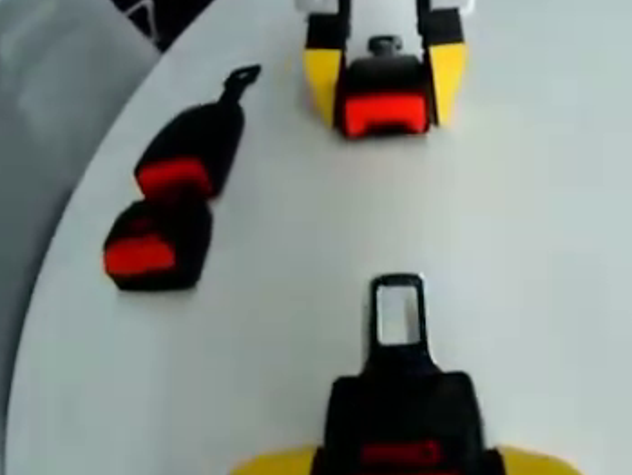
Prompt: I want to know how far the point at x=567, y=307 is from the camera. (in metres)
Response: approx. 0.135 metres

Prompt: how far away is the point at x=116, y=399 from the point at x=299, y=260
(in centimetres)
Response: approx. 11.2 centimetres

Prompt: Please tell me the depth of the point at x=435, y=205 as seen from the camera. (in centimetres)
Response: approx. 18.0 centimetres

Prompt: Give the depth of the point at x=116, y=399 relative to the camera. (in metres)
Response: approx. 0.153 metres

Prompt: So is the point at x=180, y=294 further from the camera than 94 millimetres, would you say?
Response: yes

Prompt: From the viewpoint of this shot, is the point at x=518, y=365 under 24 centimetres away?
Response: yes

